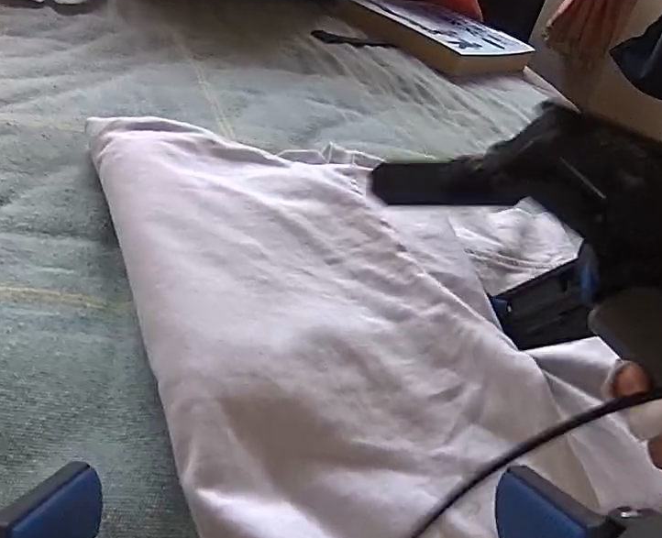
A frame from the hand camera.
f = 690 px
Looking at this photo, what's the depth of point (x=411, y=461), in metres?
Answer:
Roughly 0.247 m.
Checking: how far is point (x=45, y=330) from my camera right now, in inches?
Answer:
Close to 10.0 in.
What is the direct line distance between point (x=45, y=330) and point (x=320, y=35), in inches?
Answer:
It comes to 21.2 in.
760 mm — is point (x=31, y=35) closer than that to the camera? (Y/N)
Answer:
Y.
